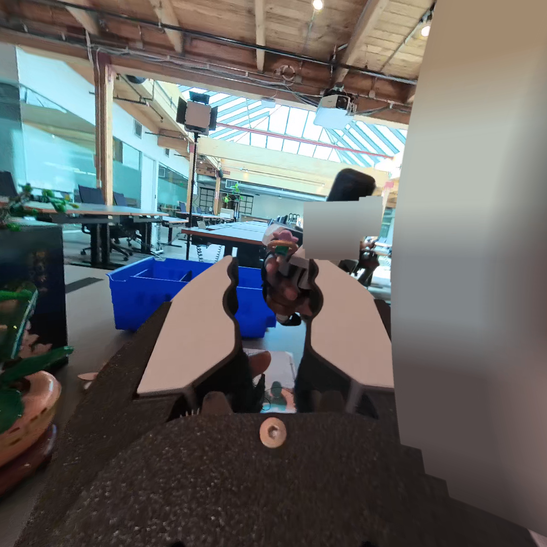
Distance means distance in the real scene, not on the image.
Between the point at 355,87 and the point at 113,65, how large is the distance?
3813mm

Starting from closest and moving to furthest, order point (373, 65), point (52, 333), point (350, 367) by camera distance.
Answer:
point (350, 367)
point (52, 333)
point (373, 65)

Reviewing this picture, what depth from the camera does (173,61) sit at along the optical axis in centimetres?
341.7

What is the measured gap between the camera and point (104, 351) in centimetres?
35.8

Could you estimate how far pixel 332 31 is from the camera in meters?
3.02

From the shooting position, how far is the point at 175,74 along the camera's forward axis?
11.752ft

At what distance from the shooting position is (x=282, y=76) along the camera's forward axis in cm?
360.0

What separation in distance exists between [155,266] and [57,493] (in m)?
0.59

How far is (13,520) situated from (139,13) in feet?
16.11

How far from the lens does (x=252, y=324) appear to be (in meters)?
0.45

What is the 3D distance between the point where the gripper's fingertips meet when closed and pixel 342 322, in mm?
72

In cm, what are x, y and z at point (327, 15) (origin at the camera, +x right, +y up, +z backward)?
(66.4, 315.4, -280.6)

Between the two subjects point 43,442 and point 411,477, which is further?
point 43,442

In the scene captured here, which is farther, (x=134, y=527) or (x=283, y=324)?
(x=283, y=324)

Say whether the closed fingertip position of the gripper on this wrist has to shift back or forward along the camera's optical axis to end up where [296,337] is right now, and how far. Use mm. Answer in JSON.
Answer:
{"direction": "forward", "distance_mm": 352}

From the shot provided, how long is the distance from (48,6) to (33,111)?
1.51 m

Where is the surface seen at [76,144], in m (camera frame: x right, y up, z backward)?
(-3.847, 2.508, -4.475)

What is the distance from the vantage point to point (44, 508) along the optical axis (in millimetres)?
43

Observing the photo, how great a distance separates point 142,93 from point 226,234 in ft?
15.38

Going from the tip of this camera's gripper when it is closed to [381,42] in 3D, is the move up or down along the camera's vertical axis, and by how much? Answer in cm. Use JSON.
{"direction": "up", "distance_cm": 306.3}

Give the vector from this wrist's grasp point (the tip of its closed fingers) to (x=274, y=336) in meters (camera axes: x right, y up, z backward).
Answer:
(0.002, -0.141, -0.342)

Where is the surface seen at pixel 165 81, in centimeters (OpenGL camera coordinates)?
(-172.1, 307.9, -367.2)

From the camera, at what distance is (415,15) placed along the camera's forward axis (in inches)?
104.49

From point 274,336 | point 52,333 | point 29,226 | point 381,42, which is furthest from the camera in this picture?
point 381,42

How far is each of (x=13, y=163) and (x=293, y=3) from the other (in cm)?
492.1

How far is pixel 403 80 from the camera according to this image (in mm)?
3353

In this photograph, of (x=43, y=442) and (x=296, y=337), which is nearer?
(x=43, y=442)
